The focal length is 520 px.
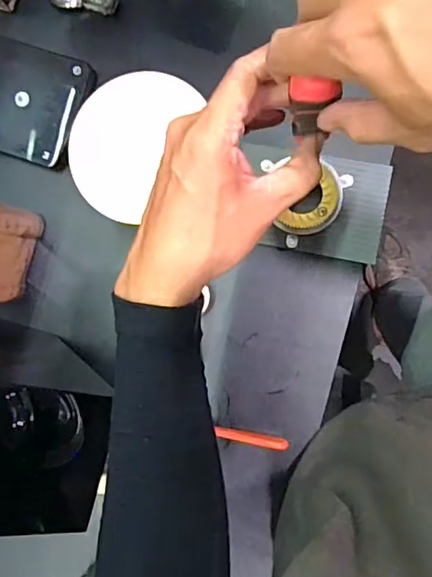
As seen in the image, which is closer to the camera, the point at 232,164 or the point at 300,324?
the point at 232,164

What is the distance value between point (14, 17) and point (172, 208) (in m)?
0.42

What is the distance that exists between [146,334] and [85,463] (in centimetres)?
17.1

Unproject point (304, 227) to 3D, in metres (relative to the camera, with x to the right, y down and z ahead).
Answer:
(0.081, -0.056, 0.473)

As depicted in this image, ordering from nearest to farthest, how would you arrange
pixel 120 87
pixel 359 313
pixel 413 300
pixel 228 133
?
pixel 228 133 < pixel 120 87 < pixel 413 300 < pixel 359 313

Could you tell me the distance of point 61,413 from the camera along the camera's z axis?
0.44m

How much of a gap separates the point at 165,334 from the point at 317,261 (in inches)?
9.57

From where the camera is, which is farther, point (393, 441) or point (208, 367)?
point (208, 367)

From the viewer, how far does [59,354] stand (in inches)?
21.76

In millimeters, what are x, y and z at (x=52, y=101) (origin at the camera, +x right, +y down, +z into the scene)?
(-173, -197, 540)

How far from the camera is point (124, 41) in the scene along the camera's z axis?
0.55m

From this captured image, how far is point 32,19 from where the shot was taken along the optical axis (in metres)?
0.55

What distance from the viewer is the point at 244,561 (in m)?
0.51

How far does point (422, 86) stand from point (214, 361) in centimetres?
39.7

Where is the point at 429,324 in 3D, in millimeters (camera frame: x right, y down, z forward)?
(357, 59, 878)

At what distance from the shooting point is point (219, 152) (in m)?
0.28

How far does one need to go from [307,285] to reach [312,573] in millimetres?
263

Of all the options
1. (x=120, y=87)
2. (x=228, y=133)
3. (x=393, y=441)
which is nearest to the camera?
(x=228, y=133)

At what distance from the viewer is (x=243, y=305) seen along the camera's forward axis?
530mm

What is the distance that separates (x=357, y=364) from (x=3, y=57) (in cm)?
115.1

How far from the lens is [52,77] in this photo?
53.8 centimetres

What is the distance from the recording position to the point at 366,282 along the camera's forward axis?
1393 mm

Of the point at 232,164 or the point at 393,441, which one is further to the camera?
the point at 393,441
